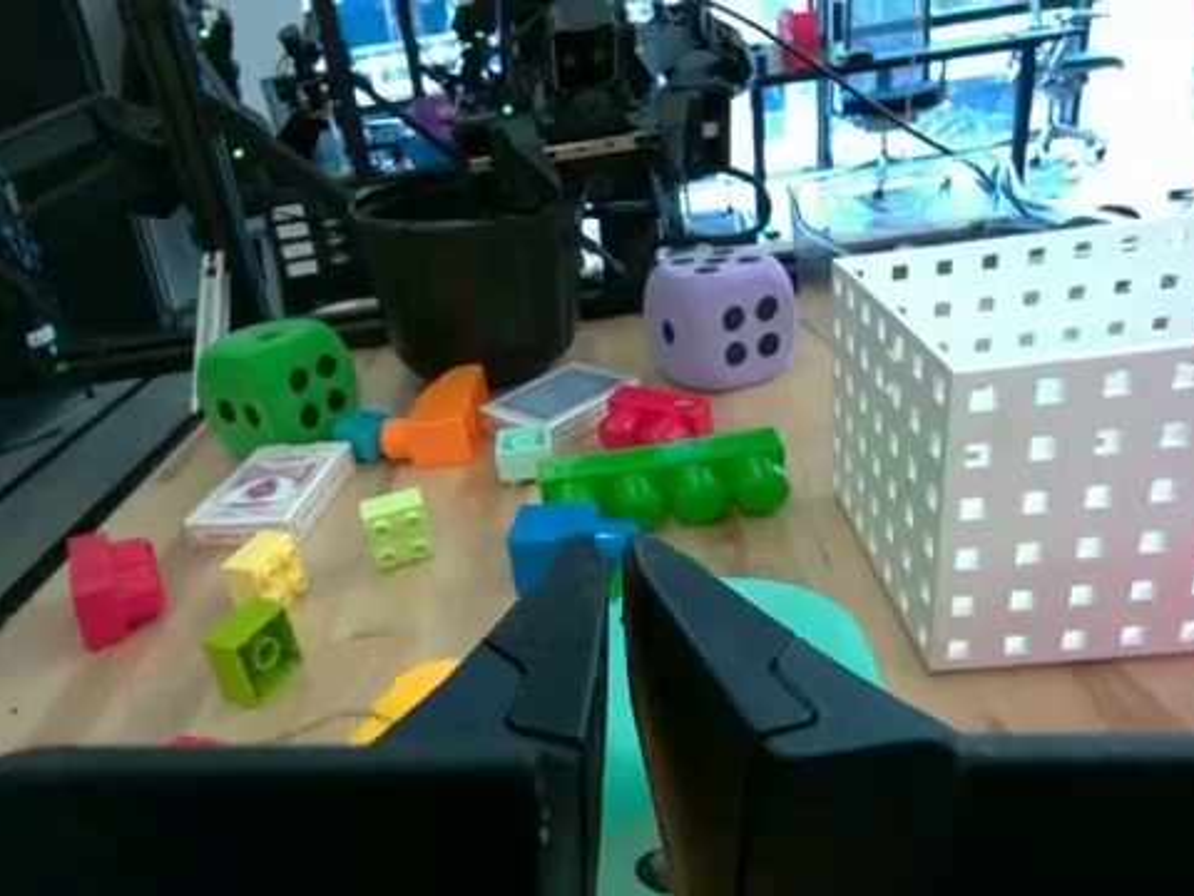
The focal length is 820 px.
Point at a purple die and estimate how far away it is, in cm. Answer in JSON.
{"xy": [720, 317], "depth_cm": 53.2}
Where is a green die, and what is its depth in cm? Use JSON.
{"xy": [277, 379], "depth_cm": 52.6}
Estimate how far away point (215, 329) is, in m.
0.700
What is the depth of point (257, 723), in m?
0.333
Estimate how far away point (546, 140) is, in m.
0.545
